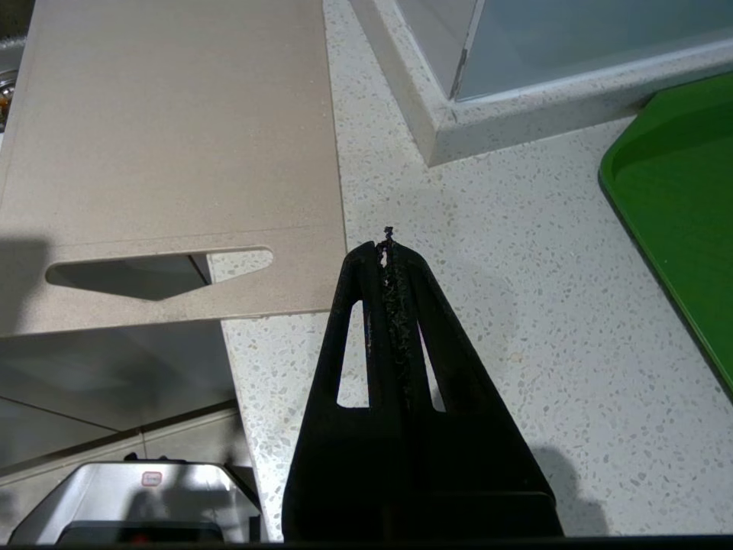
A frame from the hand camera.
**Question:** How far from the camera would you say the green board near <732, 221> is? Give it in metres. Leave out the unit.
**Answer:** 0.349

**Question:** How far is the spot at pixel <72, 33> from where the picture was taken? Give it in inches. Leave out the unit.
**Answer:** 15.5

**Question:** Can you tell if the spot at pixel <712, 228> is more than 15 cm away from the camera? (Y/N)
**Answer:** Y

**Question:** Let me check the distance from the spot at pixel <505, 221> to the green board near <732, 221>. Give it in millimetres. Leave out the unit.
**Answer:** 157

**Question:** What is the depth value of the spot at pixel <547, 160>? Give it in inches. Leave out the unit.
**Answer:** 14.4

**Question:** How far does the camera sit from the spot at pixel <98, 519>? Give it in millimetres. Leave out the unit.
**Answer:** 802

